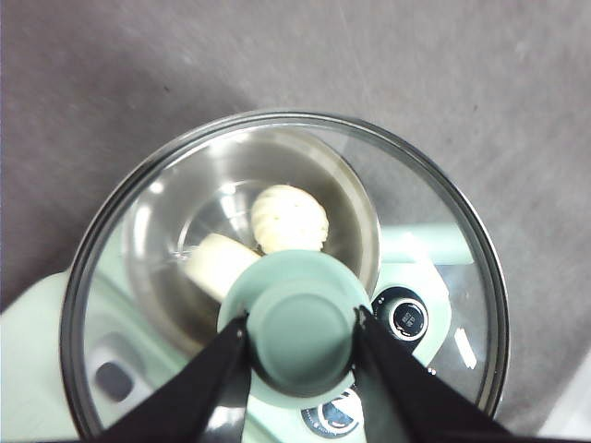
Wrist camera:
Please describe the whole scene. A clear lid with a dark rim and a mint-green knob fills the middle of the view, with dark gripper fingers at the bottom edge near the knob. Through the lid you can see a shiny metal bowl or pan with pale objects in it, and mint-green parts with round dark details. Everything is above a plain grey-brown surface.
Does the gap between the lens and the matt mint-green plastic-looking knob @ <304, 327> exceed 20cm? Answer yes or no. No
Give me the range from the camera to the surface at <437, 178>. 15.6cm
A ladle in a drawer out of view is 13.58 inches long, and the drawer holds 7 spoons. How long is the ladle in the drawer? 13.58 inches
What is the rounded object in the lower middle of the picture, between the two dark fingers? It is the mint-green knob of a clear lid.
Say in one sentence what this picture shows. A round clear lid with a mint-green knob is seen from above, with a metal bowl or pan holding pale objects visible through it.
